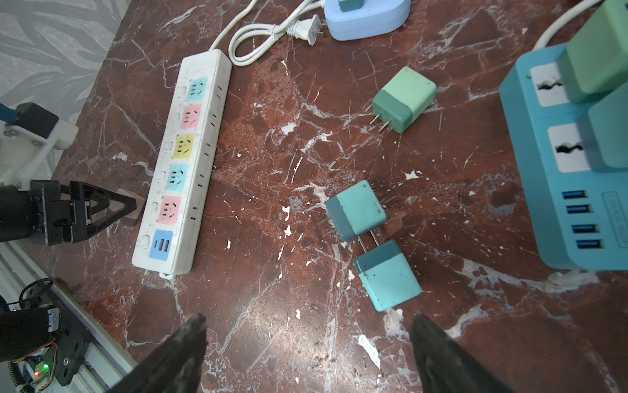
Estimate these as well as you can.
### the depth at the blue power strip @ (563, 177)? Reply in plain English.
Around 156 mm.

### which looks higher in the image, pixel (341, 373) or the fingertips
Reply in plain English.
In the image, the fingertips appear higher than pixel (341, 373).

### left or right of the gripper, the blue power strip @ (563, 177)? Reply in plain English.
From what I can see, right.

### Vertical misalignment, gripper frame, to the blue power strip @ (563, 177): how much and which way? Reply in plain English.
Moving 29 mm up aligns it.

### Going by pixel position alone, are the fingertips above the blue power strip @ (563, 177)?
No.

